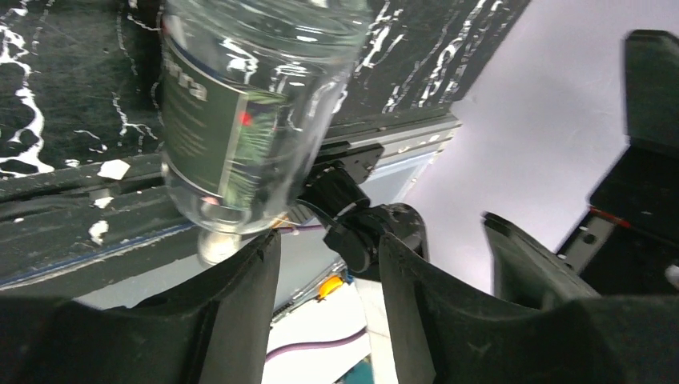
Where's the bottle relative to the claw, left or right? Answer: Left
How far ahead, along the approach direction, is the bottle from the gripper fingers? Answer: Approx. 4.9 centimeters
